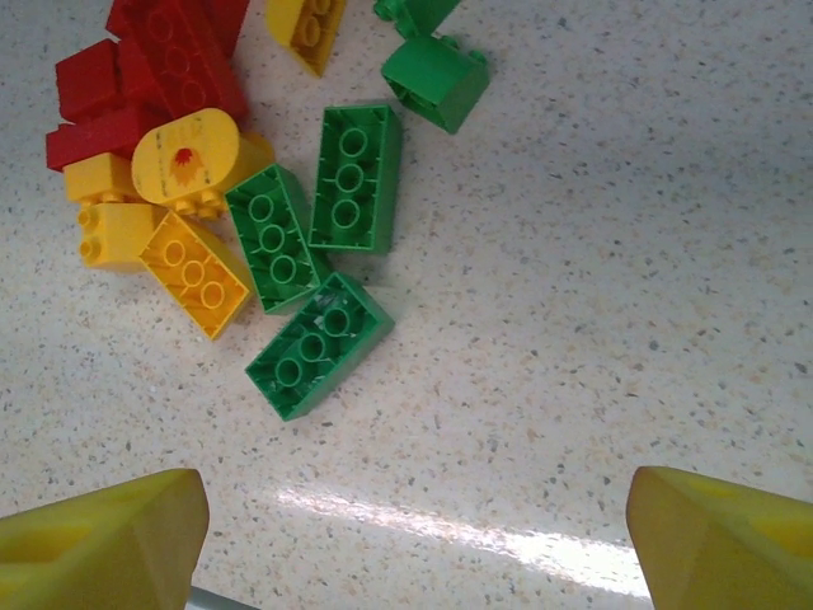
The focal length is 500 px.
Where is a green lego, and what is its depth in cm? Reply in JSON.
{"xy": [360, 155], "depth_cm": 21.9}
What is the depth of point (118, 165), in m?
0.253
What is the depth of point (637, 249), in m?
0.201
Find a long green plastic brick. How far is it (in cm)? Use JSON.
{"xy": [339, 324], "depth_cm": 22.4}
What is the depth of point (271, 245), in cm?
23.4
